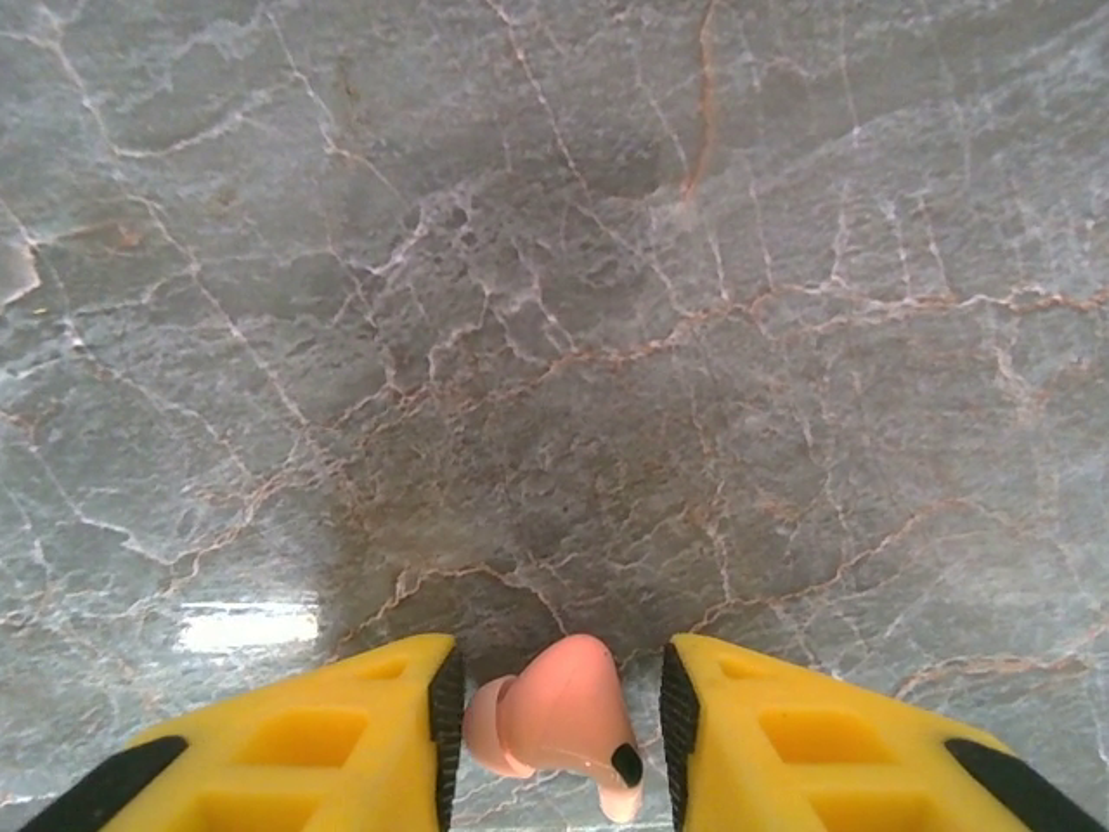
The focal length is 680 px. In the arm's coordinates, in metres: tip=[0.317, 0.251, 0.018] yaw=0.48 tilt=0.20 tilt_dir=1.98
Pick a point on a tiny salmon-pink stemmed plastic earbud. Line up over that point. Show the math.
Tiny salmon-pink stemmed plastic earbud: at (557, 715)
Spot straight below the gripper: (564, 665)
Error right in the picture ≈ -0.001 m
Error up in the picture ≈ 0.000 m
Picture right, in the arm's axes = (cos(yaw), sin(yaw)) = (cos(0.48), sin(0.48)) = (0.887, 0.462)
Picture up, in the arm's axes = (-sin(yaw), cos(yaw)) = (-0.462, 0.887)
Move = error right × picture right + error up × picture up = -0.001 × (0.887, 0.462) + 0.000 × (-0.462, 0.887) = (-0.001, 0.000) m
Goal = tip + move = (0.317, 0.251) + (-0.001, 0.000) = (0.316, 0.251) m
Distance to move = √((-0.001)² + 0.000²) = 0.001 m
Lined up before the move (within 0.02 m)? 0.001 < 0.02, so yes
